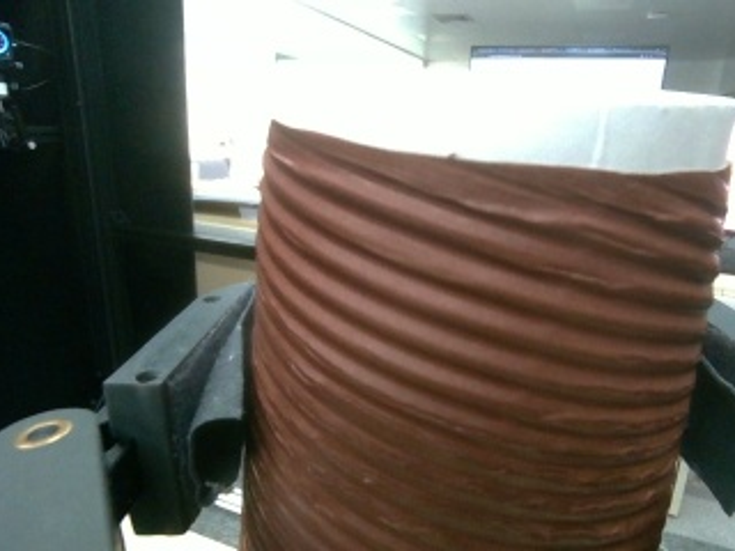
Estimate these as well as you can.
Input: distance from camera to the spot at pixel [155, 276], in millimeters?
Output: The camera is 1453 mm from the spot at pixel [155, 276].
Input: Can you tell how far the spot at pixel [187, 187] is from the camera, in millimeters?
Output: Depth: 1396 mm.
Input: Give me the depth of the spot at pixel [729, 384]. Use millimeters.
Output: The spot at pixel [729, 384] sits about 71 mm away.
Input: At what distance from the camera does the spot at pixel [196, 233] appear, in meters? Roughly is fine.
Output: Maybe 1.36 m.
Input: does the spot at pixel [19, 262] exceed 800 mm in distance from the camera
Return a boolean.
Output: True
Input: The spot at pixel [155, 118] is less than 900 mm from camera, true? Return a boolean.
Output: False
